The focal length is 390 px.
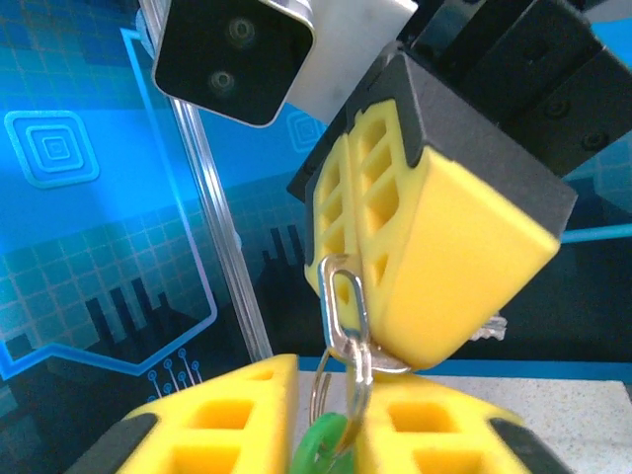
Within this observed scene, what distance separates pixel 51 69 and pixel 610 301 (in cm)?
93.4

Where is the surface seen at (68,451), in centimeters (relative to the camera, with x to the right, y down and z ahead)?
(-35.4, 30.8, 54.5)

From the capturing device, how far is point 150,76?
753mm

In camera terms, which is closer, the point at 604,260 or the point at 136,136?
the point at 604,260

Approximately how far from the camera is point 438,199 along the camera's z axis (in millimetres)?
71

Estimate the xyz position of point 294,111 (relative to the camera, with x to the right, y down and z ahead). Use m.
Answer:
(-0.039, -0.234, 0.716)

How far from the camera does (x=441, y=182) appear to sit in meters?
0.07

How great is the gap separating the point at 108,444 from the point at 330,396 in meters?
0.69

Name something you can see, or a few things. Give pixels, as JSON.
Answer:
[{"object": "thin wire keyring", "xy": [316, 394]}]

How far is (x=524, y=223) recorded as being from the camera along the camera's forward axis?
0.07 meters

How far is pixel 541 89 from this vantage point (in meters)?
0.11

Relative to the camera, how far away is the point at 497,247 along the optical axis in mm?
72

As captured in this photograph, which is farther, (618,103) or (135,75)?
(135,75)

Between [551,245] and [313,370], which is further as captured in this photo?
[313,370]

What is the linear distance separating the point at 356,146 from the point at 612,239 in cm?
62.3

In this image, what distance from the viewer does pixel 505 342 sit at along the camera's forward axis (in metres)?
0.67

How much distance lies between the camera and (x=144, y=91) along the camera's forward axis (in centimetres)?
73.7
